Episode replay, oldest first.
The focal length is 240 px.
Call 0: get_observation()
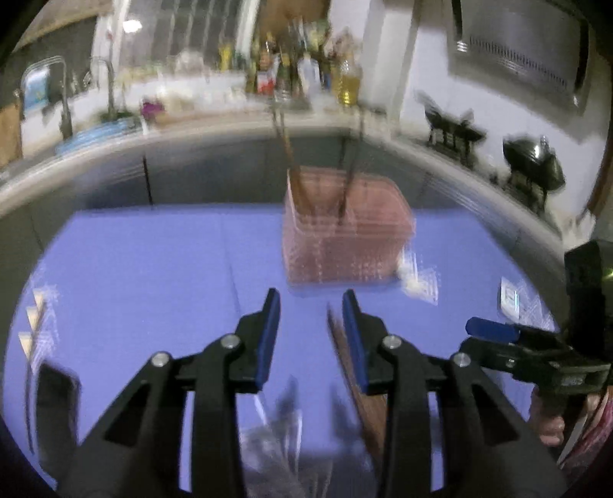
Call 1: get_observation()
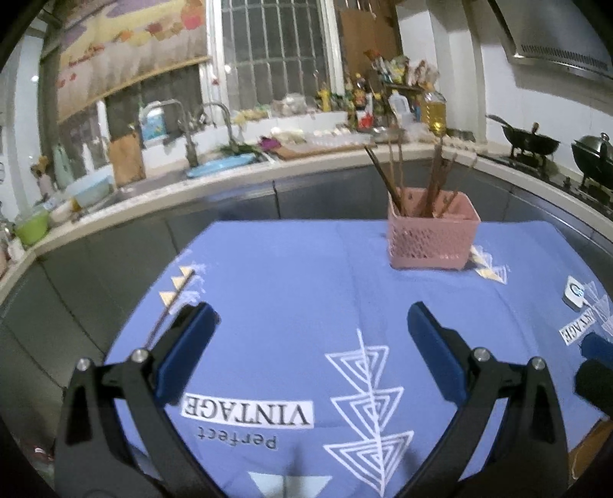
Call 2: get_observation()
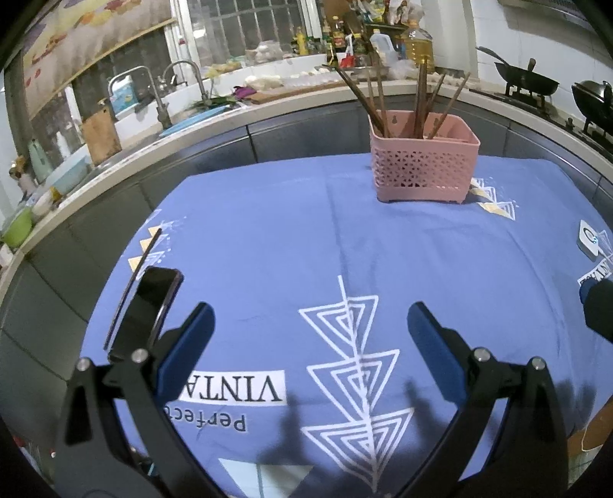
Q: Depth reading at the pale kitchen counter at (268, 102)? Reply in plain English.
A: About 63.8 cm from the camera.
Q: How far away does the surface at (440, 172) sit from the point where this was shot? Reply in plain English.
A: 29.4 cm or so.
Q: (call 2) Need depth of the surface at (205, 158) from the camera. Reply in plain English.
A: 62.6 cm.
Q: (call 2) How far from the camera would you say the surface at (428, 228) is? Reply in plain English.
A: 29.5 cm from the camera.
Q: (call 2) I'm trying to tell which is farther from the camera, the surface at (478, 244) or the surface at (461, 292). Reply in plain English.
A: The surface at (478, 244) sits farther back.
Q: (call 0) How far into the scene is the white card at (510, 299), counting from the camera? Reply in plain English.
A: 34.9 cm or so.
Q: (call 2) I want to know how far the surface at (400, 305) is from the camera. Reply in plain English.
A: About 22.6 cm.
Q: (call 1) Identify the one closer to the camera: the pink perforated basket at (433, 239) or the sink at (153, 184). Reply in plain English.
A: Closer: the pink perforated basket
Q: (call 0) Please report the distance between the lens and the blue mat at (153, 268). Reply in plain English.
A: 28.1 cm.
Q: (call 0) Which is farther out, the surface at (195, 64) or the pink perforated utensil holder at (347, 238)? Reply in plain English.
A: The surface at (195, 64) is the more distant one.
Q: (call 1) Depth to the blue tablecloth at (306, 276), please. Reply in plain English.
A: Depth: 41.6 cm.
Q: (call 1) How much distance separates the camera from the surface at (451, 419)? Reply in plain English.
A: It's 17.8 cm away.
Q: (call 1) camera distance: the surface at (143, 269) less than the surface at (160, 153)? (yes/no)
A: yes
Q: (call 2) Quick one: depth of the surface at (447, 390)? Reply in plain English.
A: The surface at (447, 390) sits about 6.4 cm away.
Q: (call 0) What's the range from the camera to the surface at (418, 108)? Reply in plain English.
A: Around 107.7 cm.
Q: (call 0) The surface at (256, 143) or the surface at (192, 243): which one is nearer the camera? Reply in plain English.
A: It looks like the surface at (192, 243) is nearer.
